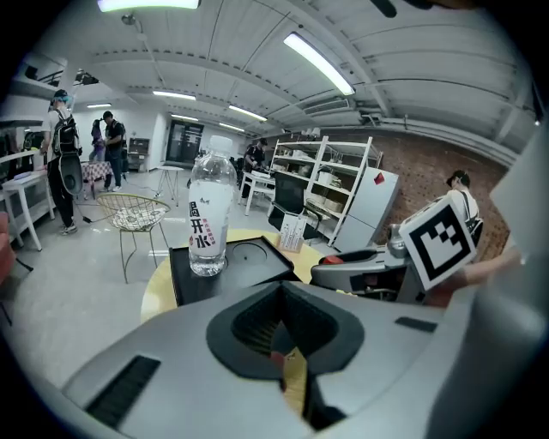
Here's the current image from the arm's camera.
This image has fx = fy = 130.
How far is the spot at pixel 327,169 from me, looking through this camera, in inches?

The depth is 114 inches.

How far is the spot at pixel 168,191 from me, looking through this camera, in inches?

The depth is 98 inches.

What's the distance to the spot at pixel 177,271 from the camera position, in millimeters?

The camera is 192 millimeters from the spot at pixel 177,271.

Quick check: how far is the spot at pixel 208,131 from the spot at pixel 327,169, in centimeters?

Looks like 564 centimeters.

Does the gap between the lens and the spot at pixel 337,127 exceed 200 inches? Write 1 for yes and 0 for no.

0

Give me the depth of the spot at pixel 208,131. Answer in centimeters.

Roughly 495 centimeters.

